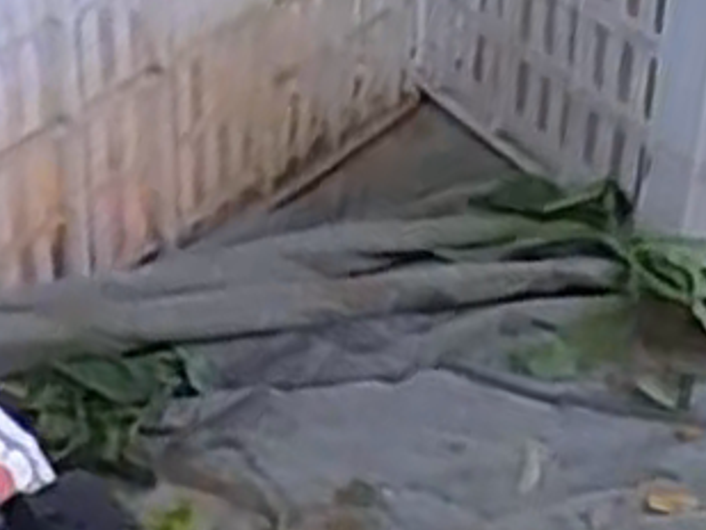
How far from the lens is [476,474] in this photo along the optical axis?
0.90 m

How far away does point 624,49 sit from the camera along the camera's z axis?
101.6cm

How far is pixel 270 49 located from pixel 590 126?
21.9cm

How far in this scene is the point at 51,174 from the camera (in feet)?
3.01

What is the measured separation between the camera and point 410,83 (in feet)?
4.02

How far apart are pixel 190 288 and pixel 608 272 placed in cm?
26.7

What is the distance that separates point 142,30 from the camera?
37.39 inches

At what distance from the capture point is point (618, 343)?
974mm

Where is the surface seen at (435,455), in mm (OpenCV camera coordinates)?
(45, 106, 909)

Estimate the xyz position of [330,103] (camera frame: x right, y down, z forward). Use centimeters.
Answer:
(-1.7, -11.9, 117.3)

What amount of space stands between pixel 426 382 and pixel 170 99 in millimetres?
237

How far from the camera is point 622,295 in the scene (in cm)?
99.1

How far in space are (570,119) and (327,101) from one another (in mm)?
181

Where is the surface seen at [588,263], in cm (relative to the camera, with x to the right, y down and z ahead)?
(14.6, -0.1, 100.8)

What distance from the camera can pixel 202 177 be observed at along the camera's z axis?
3.466 feet

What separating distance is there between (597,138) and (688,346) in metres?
0.16

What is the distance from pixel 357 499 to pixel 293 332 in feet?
0.39

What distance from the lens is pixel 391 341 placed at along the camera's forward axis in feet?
3.16
